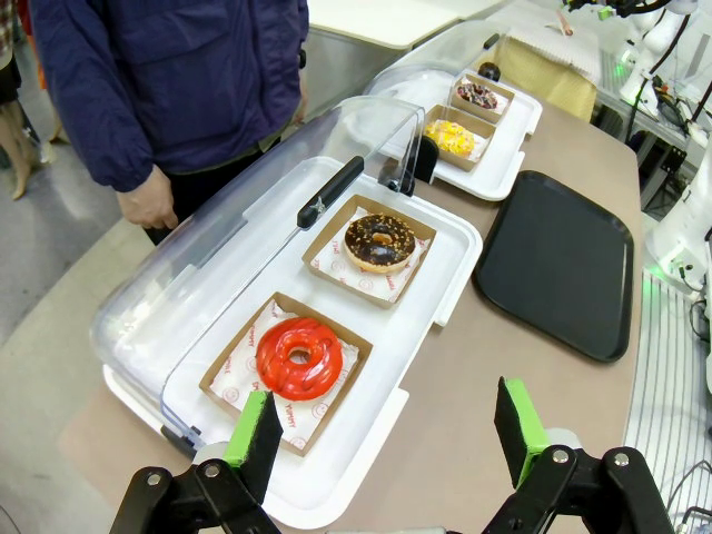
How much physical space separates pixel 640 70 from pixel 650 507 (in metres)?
1.528

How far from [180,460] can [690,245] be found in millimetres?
1014

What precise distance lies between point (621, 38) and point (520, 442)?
2099mm

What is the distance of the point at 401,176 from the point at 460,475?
0.393 m

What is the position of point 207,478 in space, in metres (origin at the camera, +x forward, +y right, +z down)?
(0.088, -0.038, 0.052)

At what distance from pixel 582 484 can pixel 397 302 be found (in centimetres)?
40.1

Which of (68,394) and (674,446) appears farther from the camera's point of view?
(68,394)

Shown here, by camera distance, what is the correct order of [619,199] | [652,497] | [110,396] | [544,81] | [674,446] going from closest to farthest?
[652,497] → [110,396] → [674,446] → [619,199] → [544,81]

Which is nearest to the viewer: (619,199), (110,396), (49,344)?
(110,396)

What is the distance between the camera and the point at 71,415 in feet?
3.619

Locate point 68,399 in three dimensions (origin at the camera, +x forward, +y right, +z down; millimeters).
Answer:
(1131, -1028, 453)

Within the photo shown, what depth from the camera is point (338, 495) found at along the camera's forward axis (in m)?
0.337

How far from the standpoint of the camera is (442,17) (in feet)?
4.090

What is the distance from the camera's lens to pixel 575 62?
96.9 centimetres

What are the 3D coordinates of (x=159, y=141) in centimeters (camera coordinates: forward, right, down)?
(54.8, -30.2, -20.2)

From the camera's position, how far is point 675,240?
2.302ft

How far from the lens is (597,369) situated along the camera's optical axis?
1.549 feet

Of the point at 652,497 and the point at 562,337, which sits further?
the point at 562,337

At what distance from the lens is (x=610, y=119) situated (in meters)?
1.299

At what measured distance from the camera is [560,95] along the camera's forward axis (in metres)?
1.027

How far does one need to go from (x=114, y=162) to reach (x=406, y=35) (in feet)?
3.185

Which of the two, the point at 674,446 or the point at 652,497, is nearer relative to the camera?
the point at 652,497

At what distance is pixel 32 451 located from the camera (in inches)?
39.20
